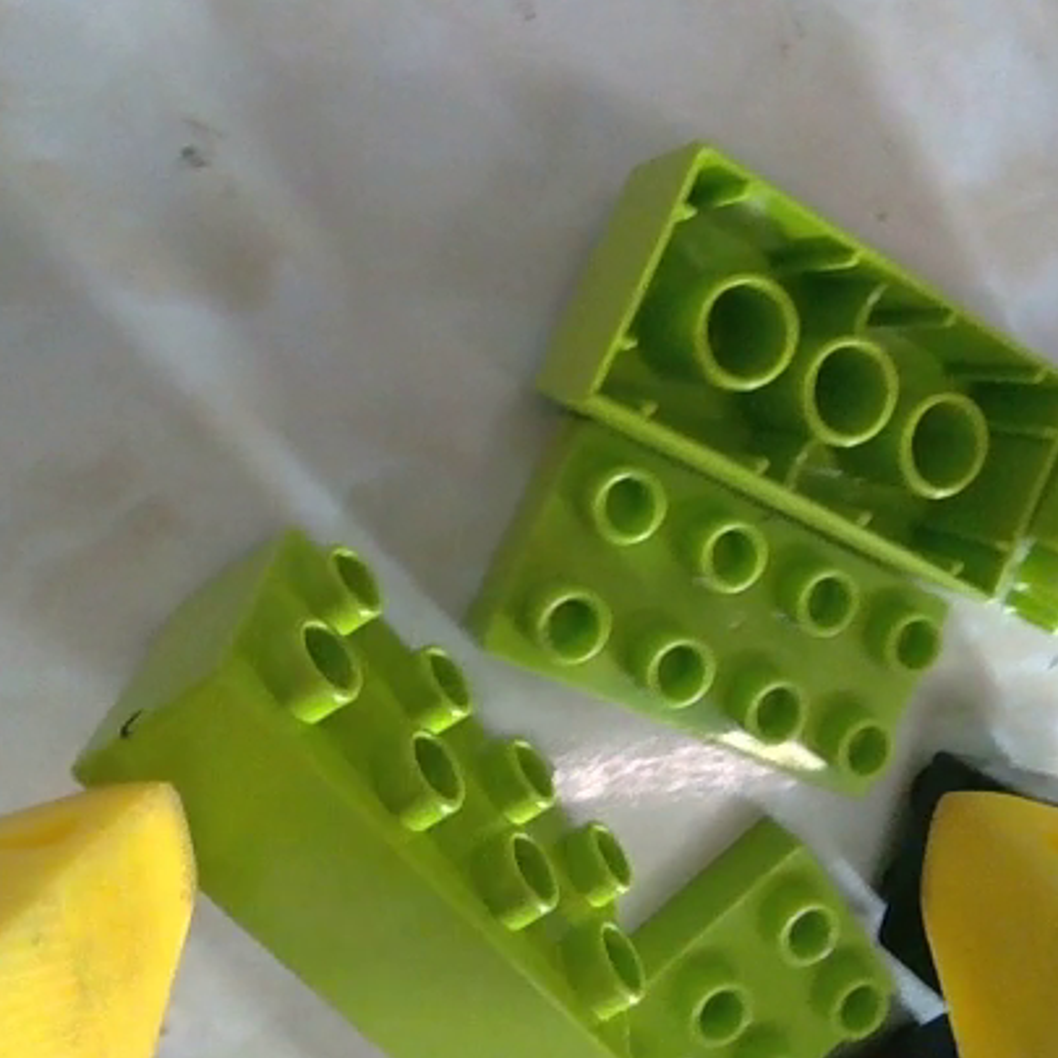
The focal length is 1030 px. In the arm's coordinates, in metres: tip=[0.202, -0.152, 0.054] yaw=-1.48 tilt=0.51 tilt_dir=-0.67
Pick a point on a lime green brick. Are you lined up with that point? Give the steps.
Lime green brick: at (390, 847)
Going straight down, the gripper lands at: (475, 743)
Offset right in the image ≈ -0.013 m
Offset up in the image ≈ -0.002 m
Image right, in the arm's axes = (cos(yaw), sin(yaw)) = (cos(-1.48), sin(-1.48)) = (0.091, -0.996)
Image up, in the arm's axes = (-sin(yaw), cos(yaw)) = (0.996, 0.091)
Move = offset right × image right + offset up × image up = -0.013 × (0.091, -0.996) + (-0.002) × (0.996, 0.091) = (-0.003, 0.013) m
New position = tip + move = (0.202, -0.152) + (-0.003, 0.013) = (0.199, -0.139) m
Distance to move = √((-0.003)² + 0.013²) = 0.013 m
Lined up (within 0.02 m)? 0.013 < 0.02, so yes
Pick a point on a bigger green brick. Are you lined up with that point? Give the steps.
Bigger green brick: at (743, 338)
Going straight down, the gripper lands at: (475, 743)
Offset right in the image ≈ 0.032 m
Offset up in the image ≈ 0.047 m
Image right, in the arm's axes = (cos(yaw), sin(yaw)) = (cos(-1.48), sin(-1.48)) = (0.091, -0.996)
Image up, in the arm's axes = (-sin(yaw), cos(yaw)) = (0.996, 0.091)
Move = offset right × image right + offset up × image up = 0.032 × (0.091, -0.996) + 0.047 × (0.996, 0.091) = (0.050, -0.028) m
New position = tip + move = (0.202, -0.152) + (0.050, -0.028) = (0.252, -0.180) m
Distance to move = √(0.050² + (-0.028)²) = 0.057 m
Lined up (within 0.02 m)? 0.057 ≥ 0.02, so no
